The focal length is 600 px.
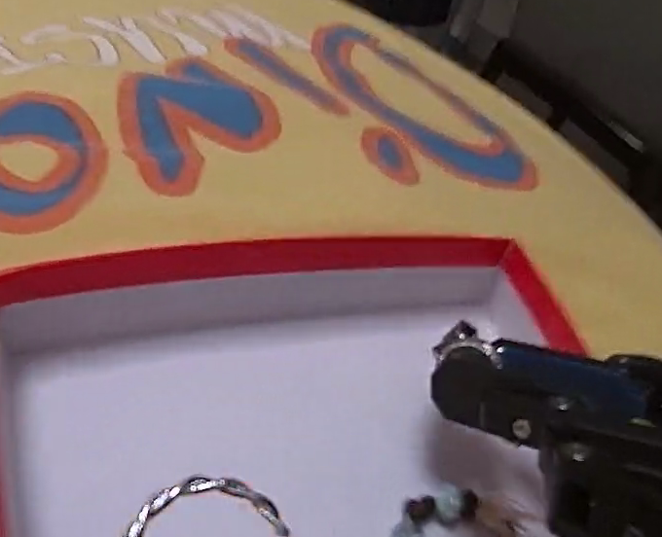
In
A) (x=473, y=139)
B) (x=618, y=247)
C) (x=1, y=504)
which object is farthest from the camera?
(x=473, y=139)

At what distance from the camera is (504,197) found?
348 mm

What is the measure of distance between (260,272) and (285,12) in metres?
0.376

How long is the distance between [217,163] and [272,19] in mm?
246

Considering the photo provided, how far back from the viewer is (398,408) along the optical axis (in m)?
0.217

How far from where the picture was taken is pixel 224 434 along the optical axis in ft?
0.618

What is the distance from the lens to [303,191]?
0.289 m

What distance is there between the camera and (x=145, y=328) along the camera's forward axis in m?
0.202

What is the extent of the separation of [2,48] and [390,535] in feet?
1.278

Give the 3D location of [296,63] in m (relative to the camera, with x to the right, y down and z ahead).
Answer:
(-0.019, -0.145, 0.404)

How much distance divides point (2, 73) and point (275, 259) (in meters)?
0.244

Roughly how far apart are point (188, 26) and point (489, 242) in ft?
0.988

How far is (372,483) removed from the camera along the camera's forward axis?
191mm

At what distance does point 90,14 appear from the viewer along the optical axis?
17.00 inches

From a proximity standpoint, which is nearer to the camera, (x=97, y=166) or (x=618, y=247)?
(x=97, y=166)

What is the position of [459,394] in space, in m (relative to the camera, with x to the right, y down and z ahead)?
(0.039, 0.036, 0.175)

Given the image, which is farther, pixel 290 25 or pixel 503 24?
pixel 503 24

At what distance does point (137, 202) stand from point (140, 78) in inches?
4.81

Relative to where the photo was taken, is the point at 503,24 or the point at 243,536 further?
the point at 503,24

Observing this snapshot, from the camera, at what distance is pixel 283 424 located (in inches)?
7.79

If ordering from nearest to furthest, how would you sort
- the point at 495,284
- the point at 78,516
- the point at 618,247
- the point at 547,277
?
1. the point at 78,516
2. the point at 495,284
3. the point at 547,277
4. the point at 618,247

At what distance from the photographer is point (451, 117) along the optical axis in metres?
0.417

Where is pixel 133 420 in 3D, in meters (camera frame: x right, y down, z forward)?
(-0.064, 0.049, 0.182)
